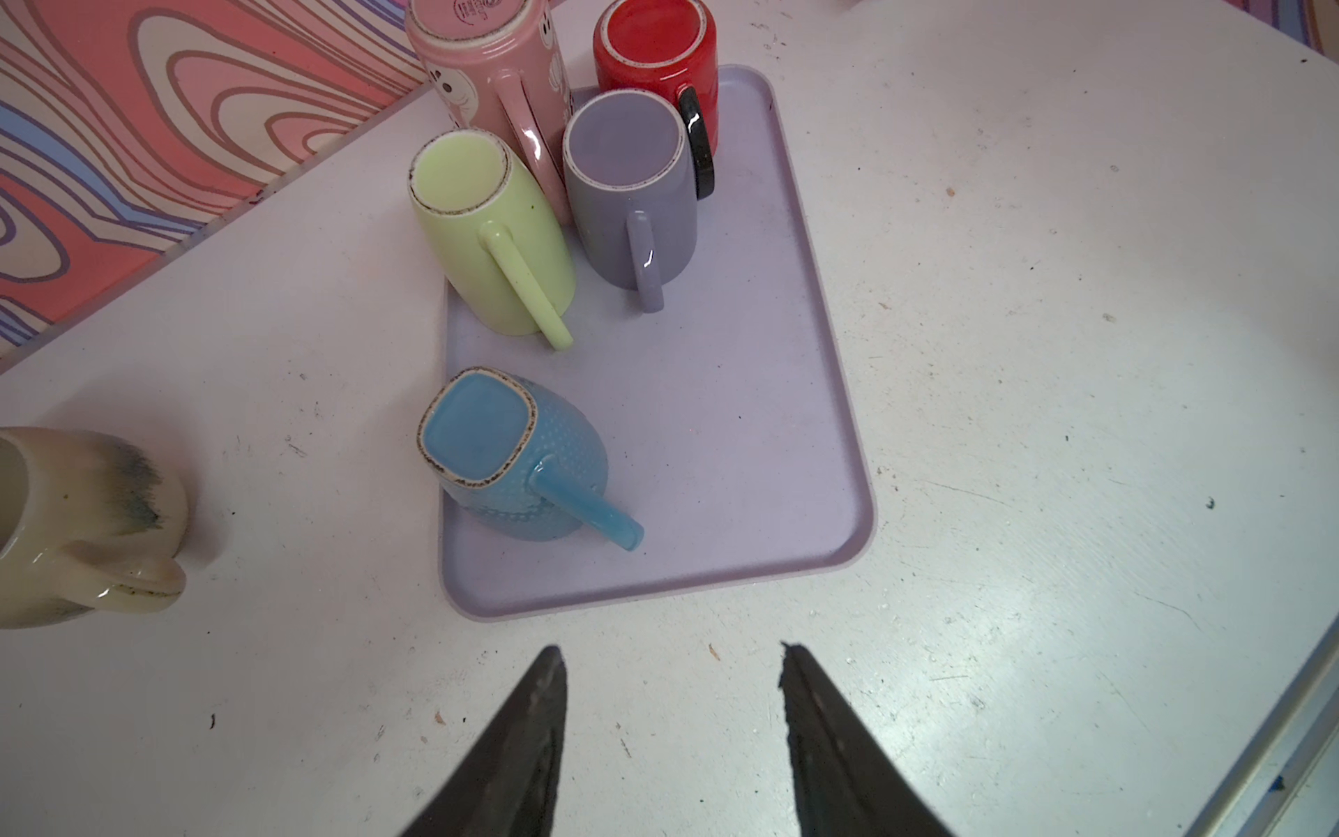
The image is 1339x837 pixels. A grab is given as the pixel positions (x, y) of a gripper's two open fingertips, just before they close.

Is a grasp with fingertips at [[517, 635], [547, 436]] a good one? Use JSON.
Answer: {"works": false, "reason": "finger_hits_object"}

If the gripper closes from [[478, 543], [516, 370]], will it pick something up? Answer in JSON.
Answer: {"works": true}

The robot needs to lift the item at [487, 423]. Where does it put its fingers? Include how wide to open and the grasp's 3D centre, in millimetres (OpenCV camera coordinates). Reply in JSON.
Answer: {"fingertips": [[509, 551], [555, 376]], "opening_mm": 86, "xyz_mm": [-71, 22, 237]}

